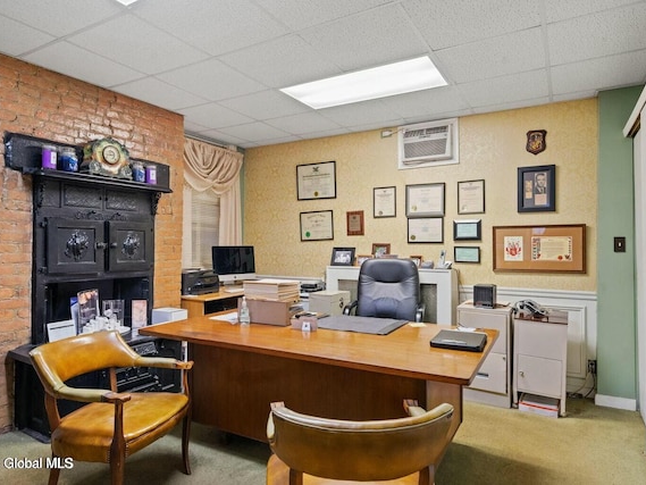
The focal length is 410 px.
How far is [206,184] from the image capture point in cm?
470

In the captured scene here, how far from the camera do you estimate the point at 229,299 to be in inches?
171

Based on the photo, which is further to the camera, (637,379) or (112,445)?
(637,379)

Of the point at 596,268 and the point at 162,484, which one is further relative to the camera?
the point at 596,268

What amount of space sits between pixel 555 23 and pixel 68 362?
3270mm

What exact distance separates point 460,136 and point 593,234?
58.4 inches

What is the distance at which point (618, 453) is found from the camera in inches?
101

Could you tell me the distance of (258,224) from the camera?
17.5 ft

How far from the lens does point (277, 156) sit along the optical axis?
518cm

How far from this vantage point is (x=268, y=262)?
528cm

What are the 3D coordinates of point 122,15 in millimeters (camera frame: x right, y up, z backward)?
(-1133, 1279, -2292)

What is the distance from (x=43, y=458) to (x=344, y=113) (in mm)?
3529

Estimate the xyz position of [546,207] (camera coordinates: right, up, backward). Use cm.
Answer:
(202, 32, -369)

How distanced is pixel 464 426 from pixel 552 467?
65 cm

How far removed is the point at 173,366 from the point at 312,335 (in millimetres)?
768

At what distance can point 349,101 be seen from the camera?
3.67m

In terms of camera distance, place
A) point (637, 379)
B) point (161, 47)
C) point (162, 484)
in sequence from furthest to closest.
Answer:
point (637, 379) → point (161, 47) → point (162, 484)

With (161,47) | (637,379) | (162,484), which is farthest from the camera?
(637,379)

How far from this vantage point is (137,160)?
3.63m

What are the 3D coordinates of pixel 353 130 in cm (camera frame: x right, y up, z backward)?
(34, 126, -456)

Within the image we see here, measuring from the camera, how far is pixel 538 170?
3727mm

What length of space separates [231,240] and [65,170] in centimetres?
236

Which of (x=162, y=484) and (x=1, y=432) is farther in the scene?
(x=1, y=432)
